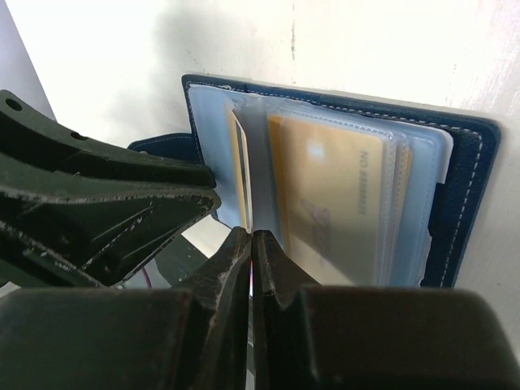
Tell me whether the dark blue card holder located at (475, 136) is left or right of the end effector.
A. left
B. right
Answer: B.
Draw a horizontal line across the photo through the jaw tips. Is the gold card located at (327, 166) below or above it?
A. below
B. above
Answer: B.
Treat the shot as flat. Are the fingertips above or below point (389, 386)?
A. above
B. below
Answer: A.
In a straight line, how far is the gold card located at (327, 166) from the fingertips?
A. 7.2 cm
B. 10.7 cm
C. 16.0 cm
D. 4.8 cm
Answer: D.
